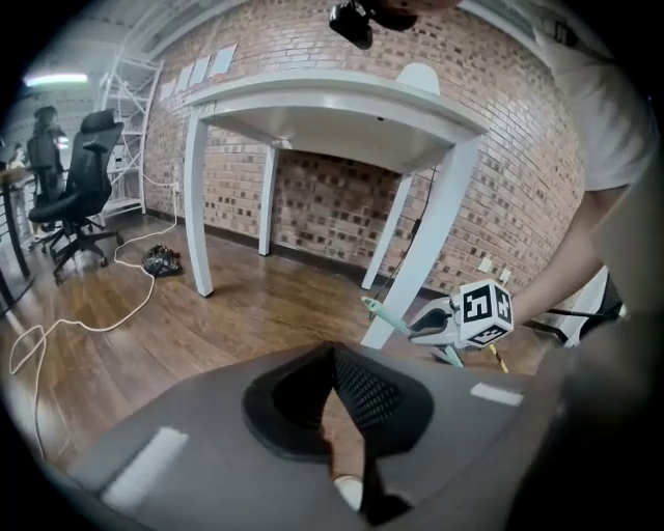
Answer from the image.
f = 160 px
Prompt: Checking: how far is the spot at pixel <204, 290> from my camera right now? Roughly is fine. Reply in plain English.
Response: Roughly 0.58 m from the viewpoint.

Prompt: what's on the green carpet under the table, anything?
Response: No carpet, it's a brown wood-look floor.

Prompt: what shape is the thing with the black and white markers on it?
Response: It's a cube.

Prompt: What's the distance to the brick wall at pixel <342, 207> from the camera position? Roughly is fine. Reply in plain English.
Response: The camera is 0.88 m from the brick wall at pixel <342, 207>.

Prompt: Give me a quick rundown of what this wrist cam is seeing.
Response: It's an indoor room seen through a fisheye lens, with furniture standing on the floor and office seating off to the left. Someone on the right is reaching in with a hand-held gripper that carries a marker cube. The camera's own device fills the bottom of the view.

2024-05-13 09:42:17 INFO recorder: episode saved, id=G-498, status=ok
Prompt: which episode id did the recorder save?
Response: G-498

